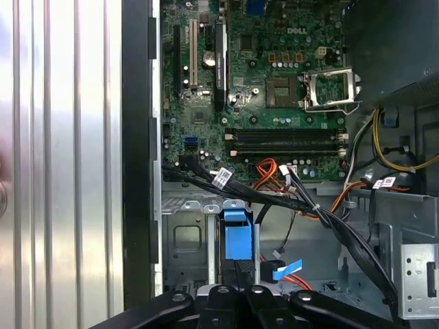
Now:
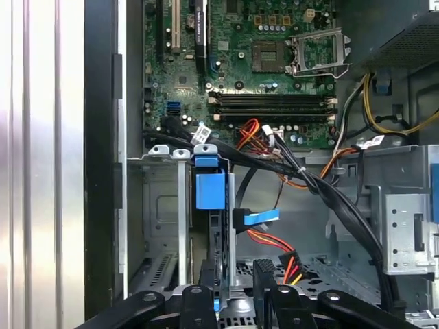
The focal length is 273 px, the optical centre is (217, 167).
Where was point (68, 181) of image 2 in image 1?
[88, 212]
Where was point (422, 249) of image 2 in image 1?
[435, 295]
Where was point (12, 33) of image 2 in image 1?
[34, 69]
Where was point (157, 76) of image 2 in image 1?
[174, 111]
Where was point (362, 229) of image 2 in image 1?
[374, 269]
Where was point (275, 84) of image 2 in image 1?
[288, 119]
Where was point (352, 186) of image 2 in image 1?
[363, 220]
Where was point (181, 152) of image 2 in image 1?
[211, 207]
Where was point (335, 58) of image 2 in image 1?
[345, 94]
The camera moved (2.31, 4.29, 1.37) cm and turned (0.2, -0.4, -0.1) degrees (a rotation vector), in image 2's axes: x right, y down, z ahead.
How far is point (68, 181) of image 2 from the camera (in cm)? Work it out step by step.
Same point in image 1: (88, 212)
Lens distortion: small
Without the rotation = (88, 212) rotated by (-0.2, 0.4, 0.1) degrees = (90, 213)
Disparity in y = 213 - 181 = 32 px
Pixels from centre = 213 - 167 = 46 px
Depth = (focal length · move down - pixels from centre · move ahead) / disparity = (273 · 4.29 - 46 · 1.37) / 32 = (1171.17 - 63.02) / 32 = 1108.15 / 32 = 34.6 cm
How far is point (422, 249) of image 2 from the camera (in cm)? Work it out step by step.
Same point in image 1: (435, 295)
Lens distortion: small
Without the rotation = (435, 295) rotated by (-0.2, 0.4, 0.1) degrees = (438, 297)
Disparity in y = 297 - 249 = 48 px
Pixels from centre = 297 - 167 = 130 px
Depth = (focal length · move down - pixels from centre · move ahead) / disparity = (273 · 4.29 - 130 · 1.37) / 48 = (1171.17 - 178.1) / 48 = 993.07 / 48 = 20.7 cm
